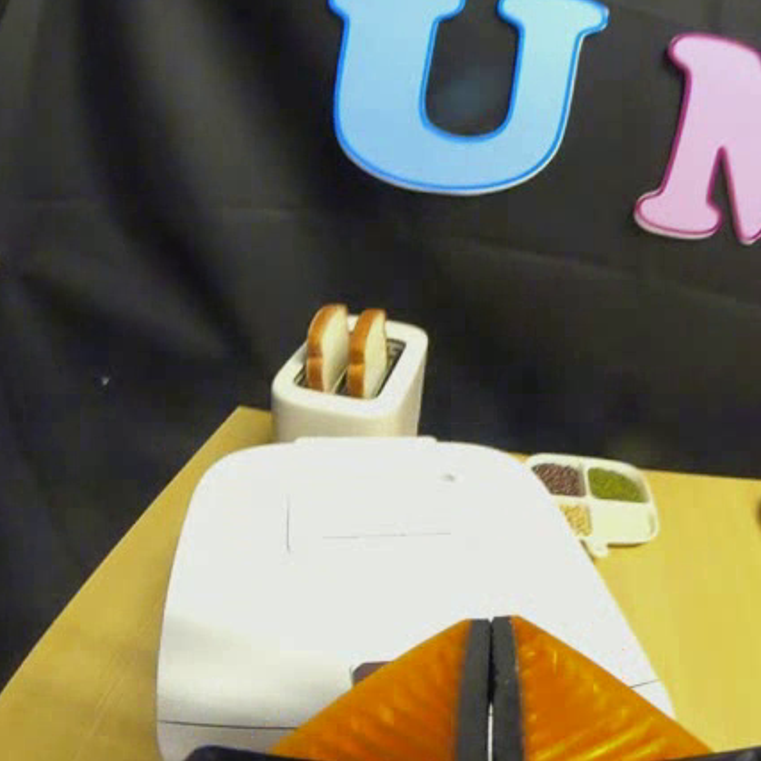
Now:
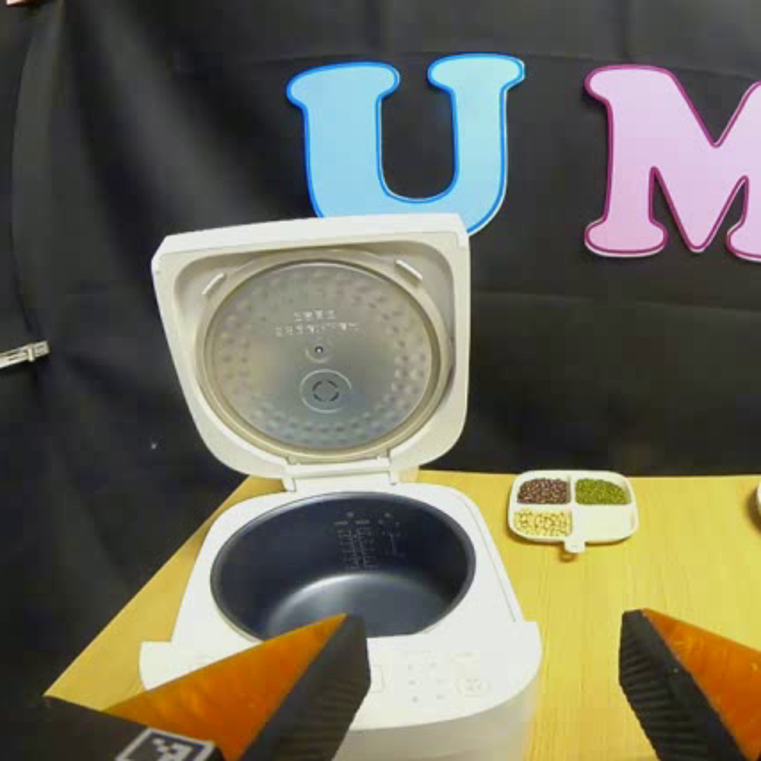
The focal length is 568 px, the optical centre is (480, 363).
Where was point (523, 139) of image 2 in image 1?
[589, 92]
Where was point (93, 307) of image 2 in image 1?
[55, 218]
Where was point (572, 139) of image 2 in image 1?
[642, 103]
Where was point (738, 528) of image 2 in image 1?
[753, 538]
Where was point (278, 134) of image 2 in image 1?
[309, 43]
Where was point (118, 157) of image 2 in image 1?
[115, 51]
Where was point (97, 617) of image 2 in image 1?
[35, 573]
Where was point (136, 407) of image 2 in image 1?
[89, 336]
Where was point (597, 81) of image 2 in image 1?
[682, 47]
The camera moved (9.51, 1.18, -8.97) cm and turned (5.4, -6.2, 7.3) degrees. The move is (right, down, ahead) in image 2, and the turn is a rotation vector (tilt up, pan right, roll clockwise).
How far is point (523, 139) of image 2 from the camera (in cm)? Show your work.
In image 1: (589, 92)
Lens distortion: too large to triangulate
Estimated depth ~ 70.5 cm
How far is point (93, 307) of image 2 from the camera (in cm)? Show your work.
In image 1: (55, 218)
Lens distortion: too large to triangulate
Estimated depth ~ 76.7 cm
